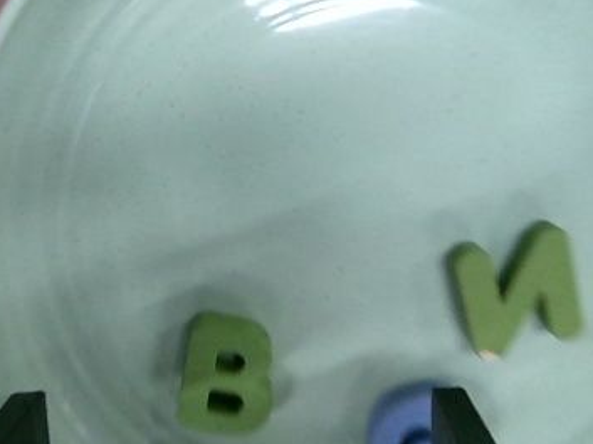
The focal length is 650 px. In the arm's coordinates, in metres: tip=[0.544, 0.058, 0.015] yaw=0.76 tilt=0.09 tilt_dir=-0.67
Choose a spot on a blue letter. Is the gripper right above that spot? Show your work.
Blue letter: pixel (409, 438)
Spot straight below the gripper: (240, 388)
Gap right in the image ≈ 0.045 m
Gap up in the image ≈ -0.018 m
Image right, in the arm's axes = (cos(yaw), sin(yaw)) = (cos(0.76), sin(0.76)) = (0.725, 0.689)
Image up, in the arm's axes = (-sin(yaw), cos(yaw)) = (-0.689, 0.725)
Move = gap right * image right + gap up * image up = 0.045 * (0.725, 0.689) + (-0.018) * (-0.689, 0.725) = (0.045, 0.018) m
Target = tip + move = (0.544, 0.058) + (0.045, 0.018) = (0.589, 0.076) m
Distance to move = sqrt(0.045^2 + 0.018^2) = 0.048 m
Lined up (within 0.02 m)? 0.048 >= 0.02, so no
